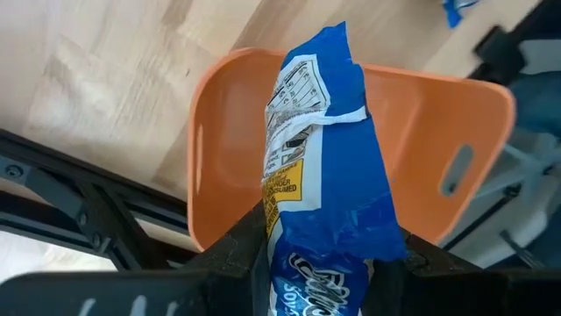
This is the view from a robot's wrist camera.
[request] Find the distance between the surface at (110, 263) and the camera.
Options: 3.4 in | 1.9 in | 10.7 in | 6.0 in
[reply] 10.7 in
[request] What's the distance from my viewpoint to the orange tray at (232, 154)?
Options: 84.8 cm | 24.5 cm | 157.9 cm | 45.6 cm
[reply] 24.5 cm
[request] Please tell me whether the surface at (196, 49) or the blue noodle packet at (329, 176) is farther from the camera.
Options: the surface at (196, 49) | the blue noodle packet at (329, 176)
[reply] the surface at (196, 49)
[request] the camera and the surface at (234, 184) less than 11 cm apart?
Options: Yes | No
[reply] No
